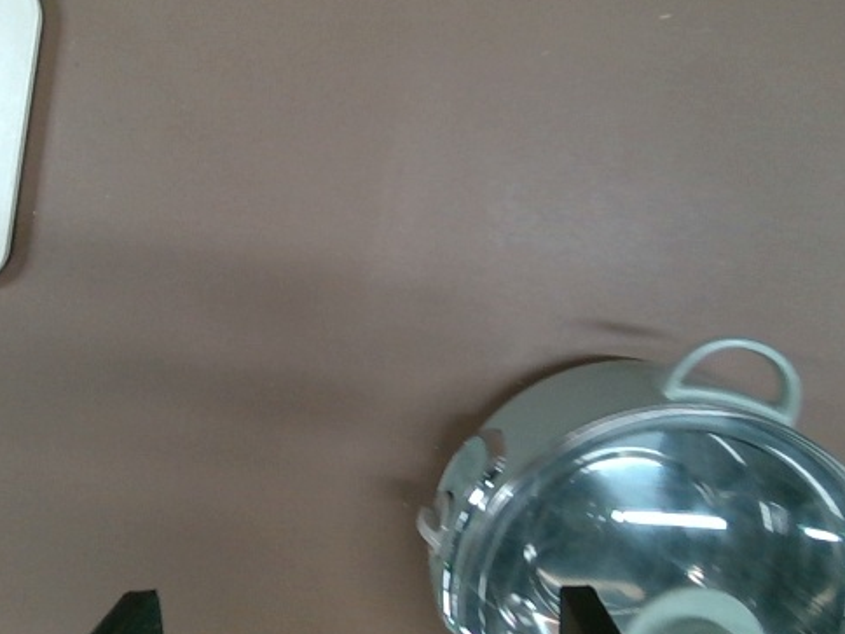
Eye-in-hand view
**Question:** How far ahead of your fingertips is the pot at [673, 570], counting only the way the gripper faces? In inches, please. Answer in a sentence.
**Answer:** The forward offset of the pot at [673, 570] from the gripper's fingertips along the approach axis is 10.2 inches.

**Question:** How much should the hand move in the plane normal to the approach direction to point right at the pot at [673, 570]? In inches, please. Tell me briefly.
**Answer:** Move 7.3 inches to the right and 4.4 inches down.

